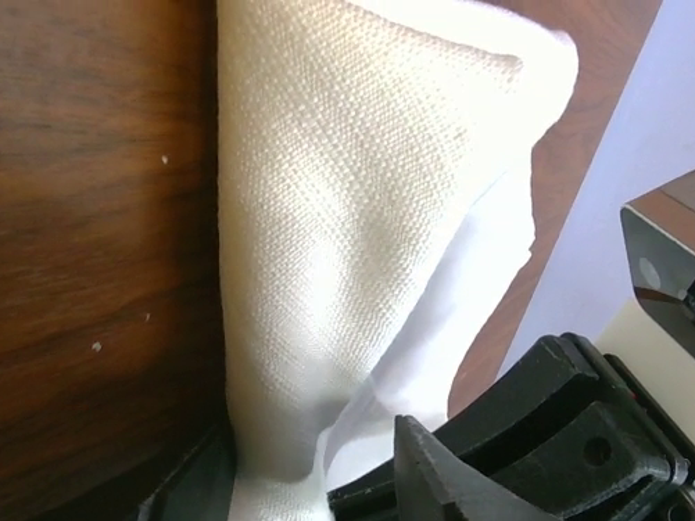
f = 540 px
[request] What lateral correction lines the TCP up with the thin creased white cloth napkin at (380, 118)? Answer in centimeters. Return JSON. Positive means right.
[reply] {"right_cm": 1.5}
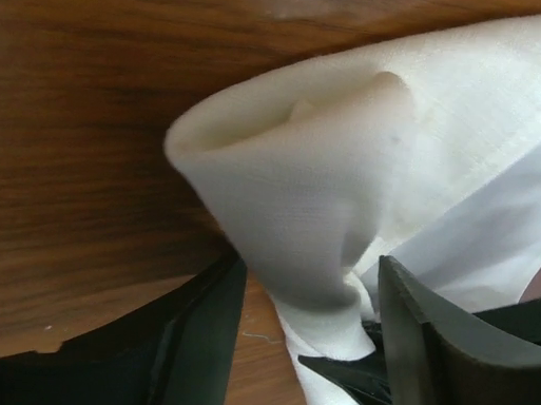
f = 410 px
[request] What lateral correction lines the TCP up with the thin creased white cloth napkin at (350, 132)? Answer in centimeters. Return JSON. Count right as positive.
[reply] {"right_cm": 1.2}
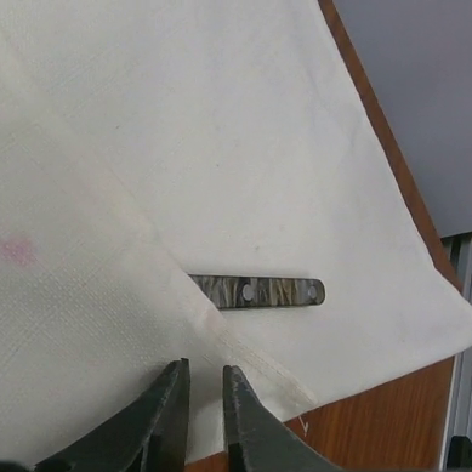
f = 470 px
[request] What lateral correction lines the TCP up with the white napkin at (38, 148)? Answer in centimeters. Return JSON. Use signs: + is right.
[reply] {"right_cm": -4.4}
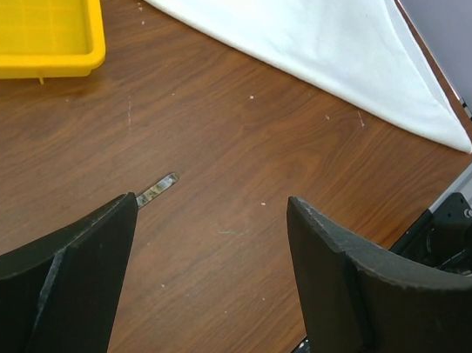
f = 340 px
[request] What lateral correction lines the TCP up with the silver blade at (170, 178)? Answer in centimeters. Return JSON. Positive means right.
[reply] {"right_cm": -5.8}
